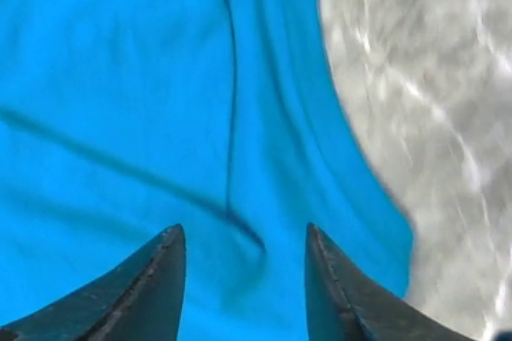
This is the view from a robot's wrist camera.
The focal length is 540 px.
Operator: To grab the teal-blue t-shirt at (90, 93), do I steer left or right?
Robot: left
Operator: Would moving the gripper 20 cm in its pointing direction leave it still before the teal-blue t-shirt? Return a boolean.
Robot: false
